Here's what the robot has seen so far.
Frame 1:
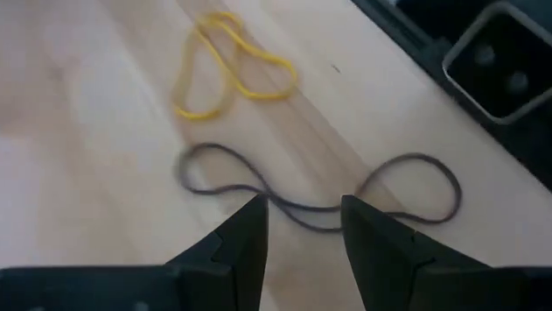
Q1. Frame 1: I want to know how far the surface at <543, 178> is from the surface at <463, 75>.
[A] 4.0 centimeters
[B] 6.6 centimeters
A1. [B]

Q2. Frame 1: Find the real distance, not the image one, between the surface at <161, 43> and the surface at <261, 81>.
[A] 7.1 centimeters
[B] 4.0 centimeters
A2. [A]

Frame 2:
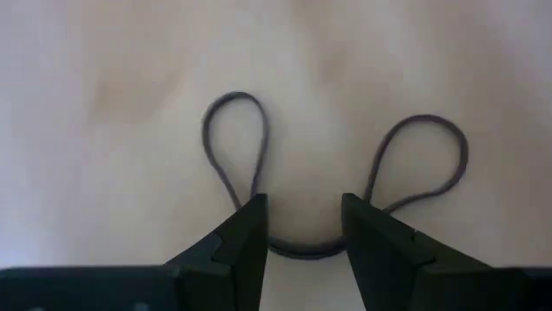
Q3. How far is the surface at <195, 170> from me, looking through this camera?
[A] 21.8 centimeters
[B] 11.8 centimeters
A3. [B]

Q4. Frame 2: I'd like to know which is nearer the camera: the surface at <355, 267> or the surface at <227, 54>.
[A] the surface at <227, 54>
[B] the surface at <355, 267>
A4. [B]

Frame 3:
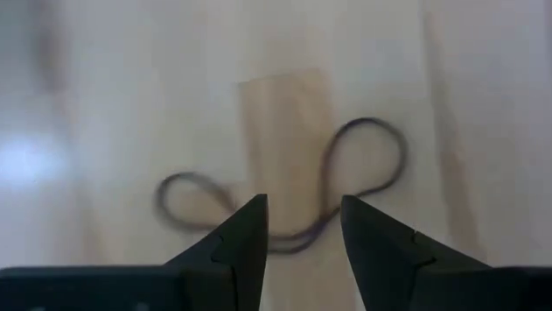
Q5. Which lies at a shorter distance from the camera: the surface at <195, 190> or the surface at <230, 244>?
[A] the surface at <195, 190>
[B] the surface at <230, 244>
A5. [B]

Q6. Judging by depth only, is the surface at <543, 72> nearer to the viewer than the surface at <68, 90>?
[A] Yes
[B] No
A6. [A]

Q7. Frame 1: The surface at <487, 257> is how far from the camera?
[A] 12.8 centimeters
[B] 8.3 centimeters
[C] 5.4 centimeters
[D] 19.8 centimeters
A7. [A]

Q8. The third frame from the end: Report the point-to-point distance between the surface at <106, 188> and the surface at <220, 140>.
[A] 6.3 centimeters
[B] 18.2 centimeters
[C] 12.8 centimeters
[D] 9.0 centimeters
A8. [A]

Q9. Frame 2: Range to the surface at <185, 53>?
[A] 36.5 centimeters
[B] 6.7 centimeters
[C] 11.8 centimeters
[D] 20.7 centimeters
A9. [C]

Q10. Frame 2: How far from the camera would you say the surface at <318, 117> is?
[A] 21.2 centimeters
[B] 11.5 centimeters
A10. [B]

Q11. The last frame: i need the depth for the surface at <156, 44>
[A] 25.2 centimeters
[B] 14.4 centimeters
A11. [B]

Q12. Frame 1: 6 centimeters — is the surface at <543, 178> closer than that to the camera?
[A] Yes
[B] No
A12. [B]

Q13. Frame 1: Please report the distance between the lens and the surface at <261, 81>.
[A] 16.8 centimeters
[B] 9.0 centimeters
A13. [A]

